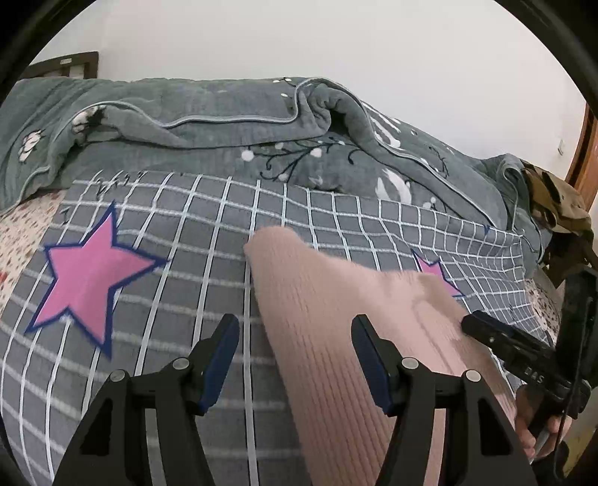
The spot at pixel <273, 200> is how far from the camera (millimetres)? Around 319 millimetres.
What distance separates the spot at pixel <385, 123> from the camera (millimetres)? The spot at pixel <385, 123> sits about 442 millimetres away.
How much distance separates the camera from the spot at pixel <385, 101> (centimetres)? Somewhere near 57.9 centimetres.
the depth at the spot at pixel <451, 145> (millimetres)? Somewhere near 643 millimetres.
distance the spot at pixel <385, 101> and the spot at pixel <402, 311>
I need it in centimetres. It comes to 71.4 centimetres.
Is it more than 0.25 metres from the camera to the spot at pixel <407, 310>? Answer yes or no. No.
